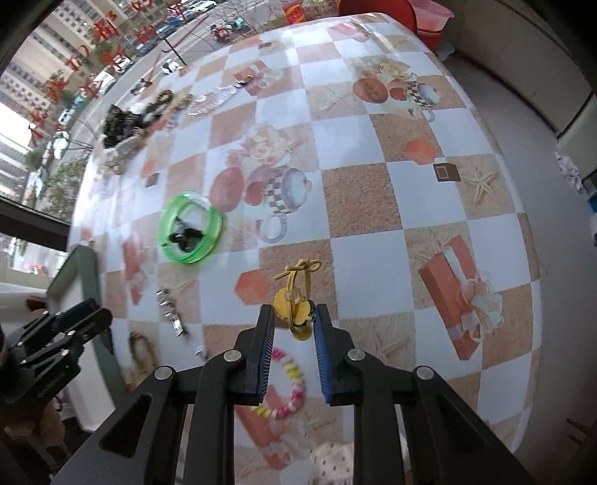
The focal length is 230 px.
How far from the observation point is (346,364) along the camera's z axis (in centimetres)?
7.0

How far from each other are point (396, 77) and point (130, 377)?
0.514 meters

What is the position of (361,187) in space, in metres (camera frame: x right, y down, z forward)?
(0.060, -0.059, 0.188)

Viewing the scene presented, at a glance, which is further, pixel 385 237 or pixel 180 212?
pixel 180 212

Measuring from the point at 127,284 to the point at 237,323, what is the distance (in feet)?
0.568

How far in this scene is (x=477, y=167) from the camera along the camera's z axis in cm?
15.7

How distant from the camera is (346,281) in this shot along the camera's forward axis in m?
0.177

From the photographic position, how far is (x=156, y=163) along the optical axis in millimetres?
267

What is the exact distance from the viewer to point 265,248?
19.9 centimetres

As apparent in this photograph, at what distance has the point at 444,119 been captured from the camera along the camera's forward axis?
17.4 cm

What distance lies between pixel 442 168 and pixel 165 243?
291 millimetres

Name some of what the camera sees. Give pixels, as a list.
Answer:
- yellow cord hair tie (297, 299)

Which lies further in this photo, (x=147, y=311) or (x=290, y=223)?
(x=147, y=311)

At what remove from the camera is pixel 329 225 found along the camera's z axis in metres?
0.189

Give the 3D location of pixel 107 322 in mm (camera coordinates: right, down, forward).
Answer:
(-173, 63, 156)

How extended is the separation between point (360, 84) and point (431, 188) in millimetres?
157

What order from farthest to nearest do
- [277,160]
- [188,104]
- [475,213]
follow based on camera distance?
[188,104] > [277,160] > [475,213]

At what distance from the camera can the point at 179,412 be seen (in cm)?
5.4
